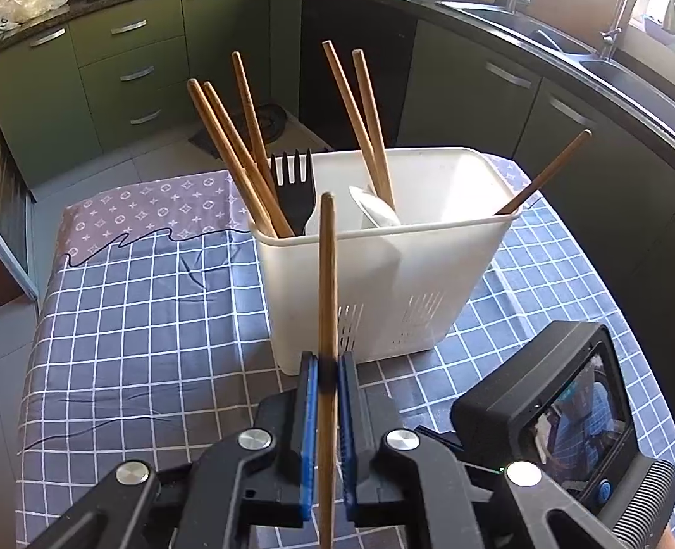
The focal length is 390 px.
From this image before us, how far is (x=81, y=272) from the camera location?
33.7 centimetres

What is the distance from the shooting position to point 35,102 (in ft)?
3.593

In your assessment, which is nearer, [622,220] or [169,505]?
[169,505]

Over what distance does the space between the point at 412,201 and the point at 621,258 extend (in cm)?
76.6

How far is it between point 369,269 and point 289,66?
166.4 centimetres

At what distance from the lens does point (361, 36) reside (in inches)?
43.45

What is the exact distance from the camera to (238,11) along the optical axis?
1377mm

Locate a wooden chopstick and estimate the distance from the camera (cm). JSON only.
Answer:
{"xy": [327, 298], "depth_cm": 11.6}

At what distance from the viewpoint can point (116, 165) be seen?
62.01 inches

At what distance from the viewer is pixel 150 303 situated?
0.323m

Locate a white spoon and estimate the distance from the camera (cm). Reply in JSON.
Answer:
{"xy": [376, 216], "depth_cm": 18.5}

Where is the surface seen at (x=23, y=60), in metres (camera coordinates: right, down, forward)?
(-1.180, -0.807, 0.933)

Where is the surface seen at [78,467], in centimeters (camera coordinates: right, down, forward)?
(-19.8, 15.0, 22.3)

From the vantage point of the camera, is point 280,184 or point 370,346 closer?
point 280,184

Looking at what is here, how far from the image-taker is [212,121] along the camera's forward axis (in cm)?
17.0

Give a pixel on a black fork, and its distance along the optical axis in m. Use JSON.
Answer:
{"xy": [294, 184], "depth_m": 0.216}

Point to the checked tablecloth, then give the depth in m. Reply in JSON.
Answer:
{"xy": [139, 336], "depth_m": 0.302}

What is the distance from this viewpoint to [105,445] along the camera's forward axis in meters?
0.239

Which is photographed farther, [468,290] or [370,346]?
[370,346]

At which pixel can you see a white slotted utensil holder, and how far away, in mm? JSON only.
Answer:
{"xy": [379, 260], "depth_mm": 193}

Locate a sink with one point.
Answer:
[639,89]

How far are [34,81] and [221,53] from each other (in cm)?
84.4

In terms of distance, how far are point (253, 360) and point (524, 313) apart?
254 millimetres
